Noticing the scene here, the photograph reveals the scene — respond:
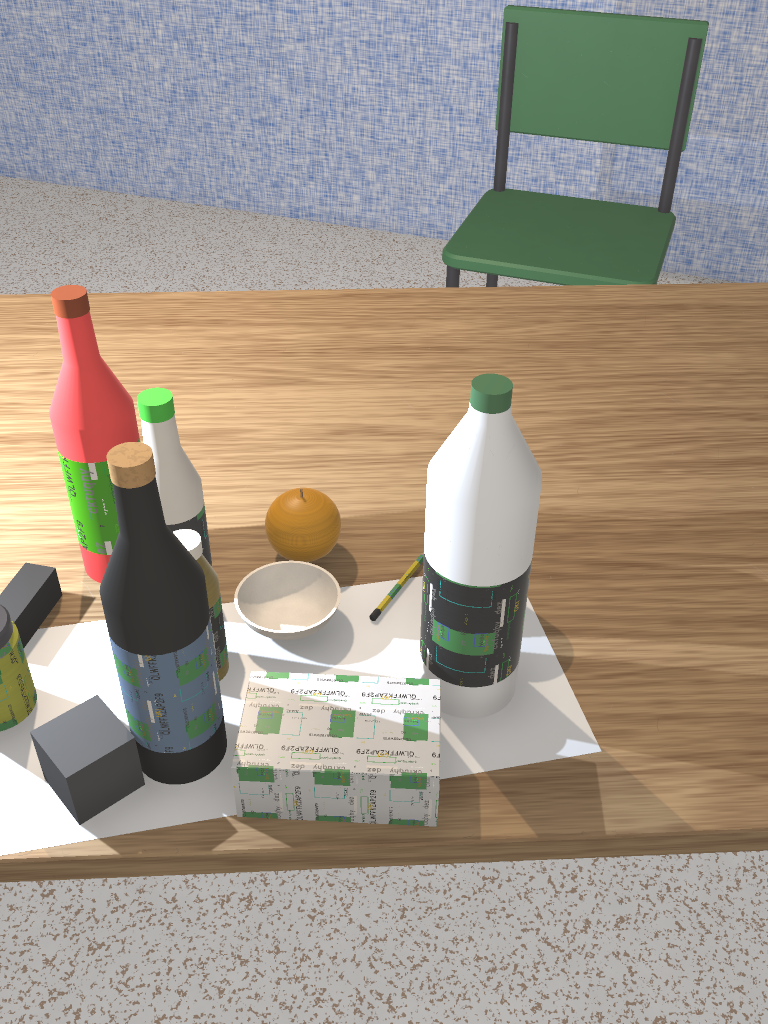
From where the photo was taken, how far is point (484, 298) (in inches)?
60.39

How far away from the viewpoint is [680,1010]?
1.309 metres

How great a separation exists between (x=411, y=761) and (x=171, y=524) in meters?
0.311

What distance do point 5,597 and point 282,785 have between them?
35.3 centimetres

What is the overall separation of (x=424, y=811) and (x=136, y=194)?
3226 mm

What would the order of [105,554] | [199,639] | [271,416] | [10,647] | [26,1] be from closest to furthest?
[199,639] → [10,647] → [105,554] → [271,416] → [26,1]

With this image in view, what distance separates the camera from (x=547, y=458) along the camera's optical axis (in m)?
1.198

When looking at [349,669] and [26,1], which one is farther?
[26,1]

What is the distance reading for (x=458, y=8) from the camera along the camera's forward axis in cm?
285.5

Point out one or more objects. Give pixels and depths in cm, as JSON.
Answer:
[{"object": "block", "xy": [88, 758], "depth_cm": 77.2}, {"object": "bottle", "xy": [88, 428], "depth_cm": 90.2}]

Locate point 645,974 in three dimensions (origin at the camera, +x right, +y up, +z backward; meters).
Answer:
(0.349, -0.617, -1.346)

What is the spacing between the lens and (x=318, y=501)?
1014 mm

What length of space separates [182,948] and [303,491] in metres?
0.730

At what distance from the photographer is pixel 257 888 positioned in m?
1.442

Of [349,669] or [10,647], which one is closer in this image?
[10,647]

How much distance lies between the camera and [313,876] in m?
1.457

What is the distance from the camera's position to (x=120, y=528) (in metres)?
0.697

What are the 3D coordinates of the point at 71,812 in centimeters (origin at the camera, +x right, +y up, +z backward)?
(-24.7, -23.7, -79.8)
